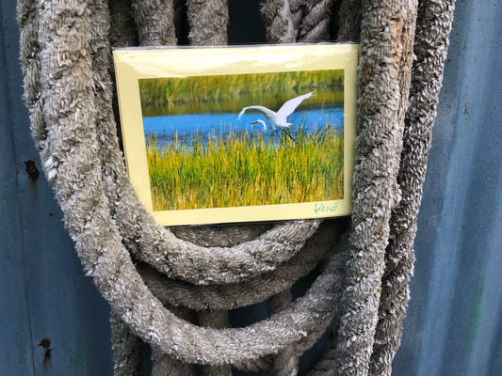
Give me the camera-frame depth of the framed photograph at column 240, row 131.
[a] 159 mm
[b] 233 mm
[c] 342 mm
c
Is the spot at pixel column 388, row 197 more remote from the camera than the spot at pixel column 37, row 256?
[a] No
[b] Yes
a
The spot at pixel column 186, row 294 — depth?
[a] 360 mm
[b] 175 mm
a
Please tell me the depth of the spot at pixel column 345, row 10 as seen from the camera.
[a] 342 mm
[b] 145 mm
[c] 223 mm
a
